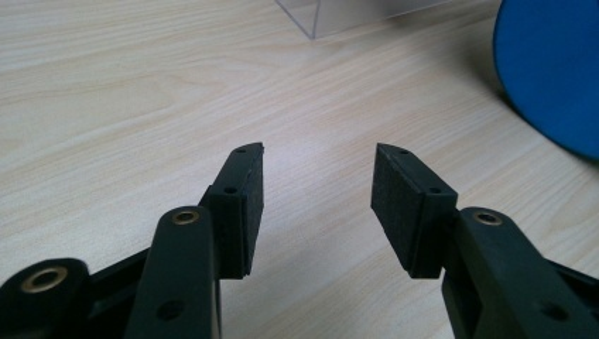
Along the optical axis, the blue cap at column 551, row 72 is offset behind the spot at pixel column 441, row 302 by 0.052 metres.
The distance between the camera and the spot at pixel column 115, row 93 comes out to 0.172 metres.
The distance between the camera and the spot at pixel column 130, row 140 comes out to 0.158 metres.
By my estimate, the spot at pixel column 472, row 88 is 0.218 metres from the camera.
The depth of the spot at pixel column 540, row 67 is 0.189 metres.
